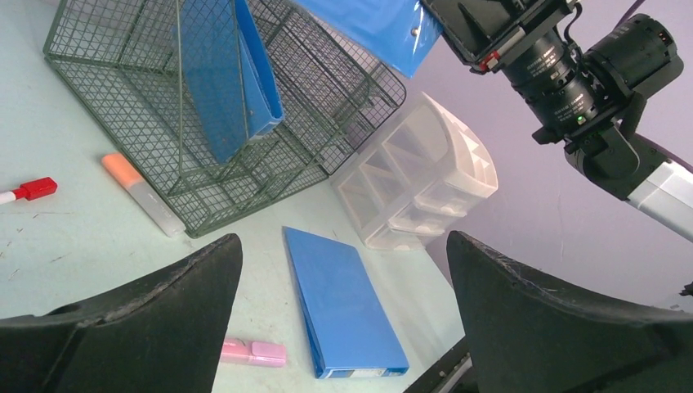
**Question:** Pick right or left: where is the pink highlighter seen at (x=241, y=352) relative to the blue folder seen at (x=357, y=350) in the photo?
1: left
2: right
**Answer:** 1: left

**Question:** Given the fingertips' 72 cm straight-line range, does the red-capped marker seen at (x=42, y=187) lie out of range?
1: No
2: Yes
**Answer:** 1: No

